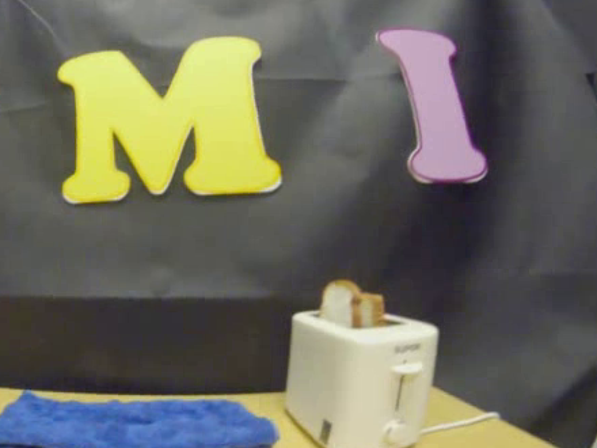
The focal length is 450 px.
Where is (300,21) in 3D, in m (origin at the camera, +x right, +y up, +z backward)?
(0.049, 0.417, -0.747)

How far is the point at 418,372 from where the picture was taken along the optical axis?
43.9cm

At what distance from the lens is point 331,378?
0.47m

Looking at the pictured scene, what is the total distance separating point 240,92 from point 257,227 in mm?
253

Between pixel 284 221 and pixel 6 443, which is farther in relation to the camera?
pixel 284 221

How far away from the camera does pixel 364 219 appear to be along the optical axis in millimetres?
682

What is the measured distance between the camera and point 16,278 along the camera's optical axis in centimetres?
57.9

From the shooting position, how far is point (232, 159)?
26.66 inches

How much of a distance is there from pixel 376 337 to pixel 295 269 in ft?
0.79

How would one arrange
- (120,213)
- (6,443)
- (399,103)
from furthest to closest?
(399,103), (120,213), (6,443)

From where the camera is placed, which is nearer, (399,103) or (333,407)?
(333,407)

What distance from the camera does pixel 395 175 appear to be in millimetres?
688

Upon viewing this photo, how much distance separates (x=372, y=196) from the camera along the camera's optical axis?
2.244 feet

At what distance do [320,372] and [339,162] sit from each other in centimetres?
35.4

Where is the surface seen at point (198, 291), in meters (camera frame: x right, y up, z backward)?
(-0.147, -0.113, -0.631)

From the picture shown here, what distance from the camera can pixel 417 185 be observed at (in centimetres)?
68.8

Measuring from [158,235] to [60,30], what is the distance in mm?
508
